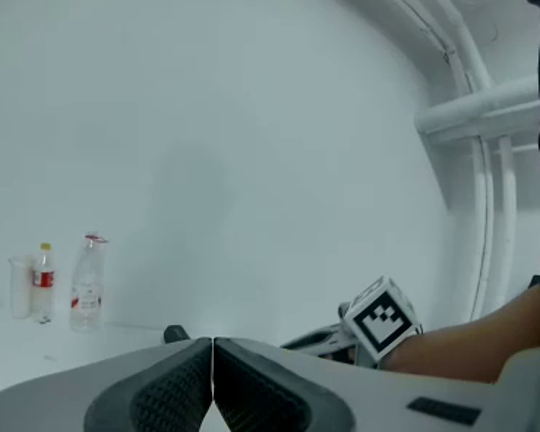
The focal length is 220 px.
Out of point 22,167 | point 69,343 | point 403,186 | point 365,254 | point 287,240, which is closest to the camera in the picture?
point 69,343

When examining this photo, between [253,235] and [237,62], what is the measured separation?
0.69 meters

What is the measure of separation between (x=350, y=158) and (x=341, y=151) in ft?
0.21

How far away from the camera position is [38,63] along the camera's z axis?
16.39 inches

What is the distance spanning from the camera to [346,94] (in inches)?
43.24

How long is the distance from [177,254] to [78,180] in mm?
395

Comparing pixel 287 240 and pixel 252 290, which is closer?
pixel 252 290

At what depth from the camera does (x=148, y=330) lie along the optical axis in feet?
1.92

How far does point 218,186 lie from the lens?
73.0cm

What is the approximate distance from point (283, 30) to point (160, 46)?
2.018 feet

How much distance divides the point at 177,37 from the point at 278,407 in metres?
1.04

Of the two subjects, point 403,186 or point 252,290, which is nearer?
point 252,290

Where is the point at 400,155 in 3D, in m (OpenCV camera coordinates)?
(0.808, -0.365, 1.322)

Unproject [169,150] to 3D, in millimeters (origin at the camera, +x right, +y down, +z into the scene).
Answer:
(-317, -220, 649)

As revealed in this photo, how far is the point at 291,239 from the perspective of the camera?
874 mm

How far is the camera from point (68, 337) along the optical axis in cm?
38.0

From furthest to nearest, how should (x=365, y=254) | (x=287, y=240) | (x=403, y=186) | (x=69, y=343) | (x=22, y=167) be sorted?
1. (x=403, y=186)
2. (x=365, y=254)
3. (x=287, y=240)
4. (x=22, y=167)
5. (x=69, y=343)

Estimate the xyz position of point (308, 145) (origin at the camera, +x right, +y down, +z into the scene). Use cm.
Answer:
(16.5, -29.3, 93.6)

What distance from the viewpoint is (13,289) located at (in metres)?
0.34

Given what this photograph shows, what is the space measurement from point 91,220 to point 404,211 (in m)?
1.56

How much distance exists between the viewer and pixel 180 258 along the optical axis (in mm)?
655

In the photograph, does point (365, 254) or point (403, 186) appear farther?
point (403, 186)

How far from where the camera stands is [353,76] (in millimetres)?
1153
